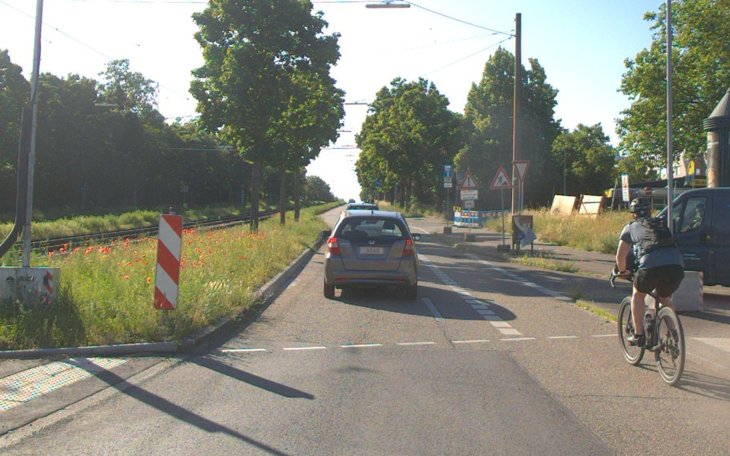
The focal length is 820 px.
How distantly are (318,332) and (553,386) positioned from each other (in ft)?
12.3

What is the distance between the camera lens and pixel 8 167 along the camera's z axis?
73.1 m

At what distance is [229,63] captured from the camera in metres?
25.5

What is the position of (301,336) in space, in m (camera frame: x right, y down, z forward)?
(-0.79, 1.28, 10.19)

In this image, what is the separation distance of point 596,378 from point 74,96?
2866 inches

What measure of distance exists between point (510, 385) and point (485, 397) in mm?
536

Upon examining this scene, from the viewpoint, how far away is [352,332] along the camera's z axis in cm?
1063

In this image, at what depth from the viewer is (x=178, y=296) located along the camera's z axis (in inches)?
360

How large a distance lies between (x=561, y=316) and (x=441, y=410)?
6834 millimetres

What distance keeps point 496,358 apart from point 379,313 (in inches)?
151

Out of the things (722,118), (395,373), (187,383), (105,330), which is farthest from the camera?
(722,118)

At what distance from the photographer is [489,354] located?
929 cm

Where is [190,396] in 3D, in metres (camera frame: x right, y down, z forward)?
(-1.46, 1.36, 6.95)

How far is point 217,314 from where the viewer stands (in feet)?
34.1

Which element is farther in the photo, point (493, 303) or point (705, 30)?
point (705, 30)

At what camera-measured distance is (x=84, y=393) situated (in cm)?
690

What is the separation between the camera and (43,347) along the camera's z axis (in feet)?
27.3

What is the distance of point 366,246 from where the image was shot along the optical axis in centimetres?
1359

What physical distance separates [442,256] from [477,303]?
12941 millimetres

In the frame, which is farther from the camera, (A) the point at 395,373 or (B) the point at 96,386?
(A) the point at 395,373

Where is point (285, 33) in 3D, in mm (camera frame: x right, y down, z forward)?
(-2653, -6180, 27167)

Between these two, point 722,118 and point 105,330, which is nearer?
point 105,330

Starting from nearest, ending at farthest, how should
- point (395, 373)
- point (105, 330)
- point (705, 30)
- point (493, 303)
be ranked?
point (395, 373) → point (105, 330) → point (493, 303) → point (705, 30)
